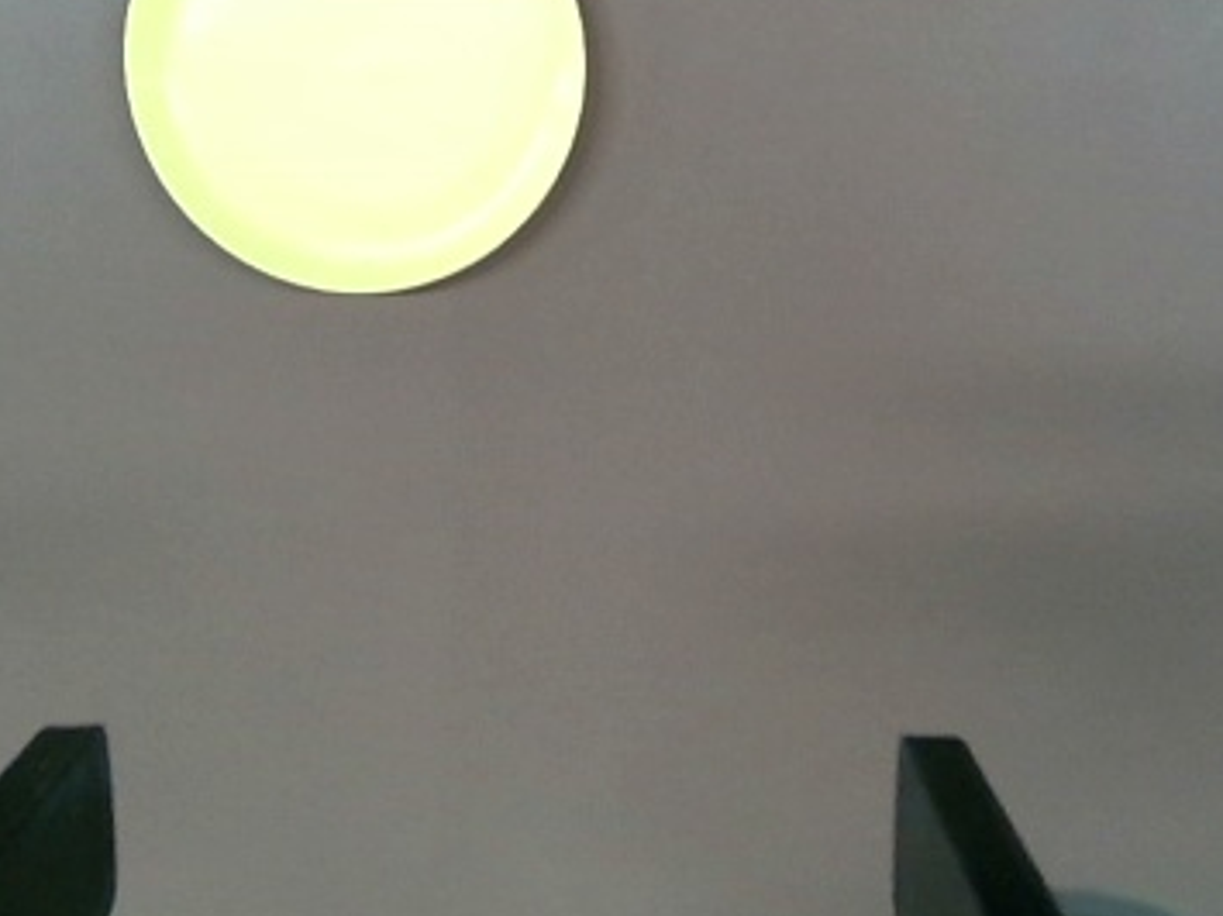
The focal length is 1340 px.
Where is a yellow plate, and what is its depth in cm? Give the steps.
Location: (356, 60)
Edge pixels: (125, 60), (587, 60)
Span in the image = 587 - 125 = 462 px
Physical span ~ 18.5 cm
Distance from the camera = focal length * physical span / span in the image = 1340 * 18.5 / 462 = 53.7 cm
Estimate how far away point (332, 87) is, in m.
0.547
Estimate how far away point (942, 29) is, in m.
0.545
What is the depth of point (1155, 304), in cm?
55.9
